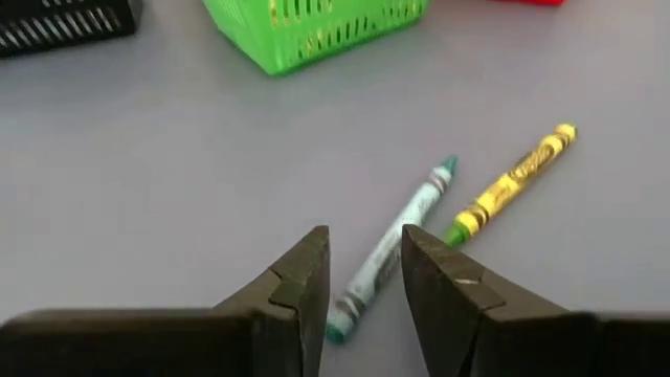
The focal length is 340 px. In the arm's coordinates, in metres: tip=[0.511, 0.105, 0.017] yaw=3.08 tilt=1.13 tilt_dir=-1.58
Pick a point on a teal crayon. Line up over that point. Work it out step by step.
Teal crayon: at (389, 251)
Spot straight below the gripper: (369, 268)
Gap right in the picture ~ 0.009 m
Gap up in the picture ~ 0.007 m
Picture right, in the arm's axes = (cos(yaw), sin(yaw)) = (cos(3.08), sin(3.08)) = (-0.998, 0.062)
Picture up, in the arm's axes = (-sin(yaw), cos(yaw)) = (-0.062, -0.998)
Move = gap right * picture right + gap up * picture up = 0.009 * (-0.998, 0.062) + 0.007 * (-0.062, -0.998) = (-0.009, -0.006) m
Target = tip + move = (0.511, 0.105) + (-0.009, -0.006) = (0.502, 0.099) m
Distance to move = sqrt((-0.009)**2 + (-0.006)**2) = 0.011 m
Already lined up (within 0.02 m)? 0.011 < 0.02, so yes
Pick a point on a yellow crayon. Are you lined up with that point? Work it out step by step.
Yellow crayon: at (514, 180)
Spot straight below the gripper: (369, 268)
Gap right in the picture ~ 0.060 m
Gap up in the picture ~ 0.033 m
Picture right, in the arm's axes = (cos(yaw), sin(yaw)) = (cos(3.08), sin(3.08)) = (-0.998, 0.062)
Picture up, in the arm's axes = (-sin(yaw), cos(yaw)) = (-0.062, -0.998)
Move = gap right * picture right + gap up * picture up = 0.060 * (-0.998, 0.062) + 0.033 * (-0.062, -0.998) = (-0.062, -0.029) m
Target = tip + move = (0.511, 0.105) + (-0.062, -0.029) = (0.449, 0.076) m
Distance to move = sqrt((-0.062)**2 + (-0.029)**2) = 0.068 m
Lined up (within 0.02 m)? 0.068 >= 0.02, so no
